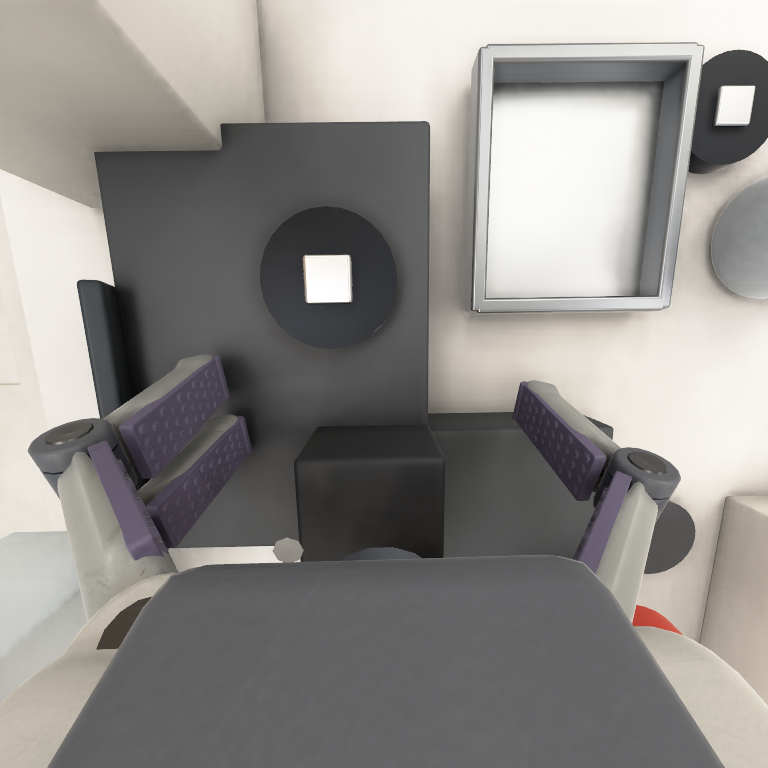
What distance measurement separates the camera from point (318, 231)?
0.12 m

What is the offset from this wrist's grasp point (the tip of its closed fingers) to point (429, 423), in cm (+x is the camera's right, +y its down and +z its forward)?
(2.9, 1.4, 3.9)

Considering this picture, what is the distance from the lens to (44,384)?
188 millimetres

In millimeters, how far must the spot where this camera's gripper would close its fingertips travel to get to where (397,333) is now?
30

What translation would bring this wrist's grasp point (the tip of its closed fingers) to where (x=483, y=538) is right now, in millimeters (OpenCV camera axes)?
(58, 77, 37)

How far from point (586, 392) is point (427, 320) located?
0.421ft

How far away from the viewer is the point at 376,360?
13.3cm

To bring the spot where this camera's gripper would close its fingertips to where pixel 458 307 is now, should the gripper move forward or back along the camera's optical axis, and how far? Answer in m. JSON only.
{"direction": "forward", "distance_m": 0.051}

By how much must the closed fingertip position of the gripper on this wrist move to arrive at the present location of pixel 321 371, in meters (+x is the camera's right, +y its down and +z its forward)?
(-0.023, -0.013, 0.001)

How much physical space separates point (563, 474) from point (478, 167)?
0.474 ft

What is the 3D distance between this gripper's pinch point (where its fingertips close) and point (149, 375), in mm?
98

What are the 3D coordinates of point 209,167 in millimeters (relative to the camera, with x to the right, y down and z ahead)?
(-67, -84, 120)

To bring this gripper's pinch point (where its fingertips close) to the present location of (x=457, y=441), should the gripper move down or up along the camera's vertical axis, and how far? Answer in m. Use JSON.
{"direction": "down", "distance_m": 0.022}

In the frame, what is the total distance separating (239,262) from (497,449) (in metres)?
0.15

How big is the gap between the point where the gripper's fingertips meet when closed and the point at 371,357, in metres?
0.02

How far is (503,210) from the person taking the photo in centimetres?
16.7

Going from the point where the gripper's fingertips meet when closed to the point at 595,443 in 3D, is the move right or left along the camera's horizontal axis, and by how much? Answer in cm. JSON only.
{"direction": "right", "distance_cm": 6.8}

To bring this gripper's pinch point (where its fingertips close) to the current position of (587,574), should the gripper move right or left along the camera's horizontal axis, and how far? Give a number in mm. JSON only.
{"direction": "right", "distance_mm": 17}

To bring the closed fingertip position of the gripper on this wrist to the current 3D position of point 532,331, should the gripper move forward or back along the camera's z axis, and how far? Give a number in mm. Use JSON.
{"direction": "forward", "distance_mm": 54}

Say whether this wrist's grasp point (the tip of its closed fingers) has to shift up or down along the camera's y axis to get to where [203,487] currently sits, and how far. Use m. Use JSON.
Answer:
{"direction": "down", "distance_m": 0.028}
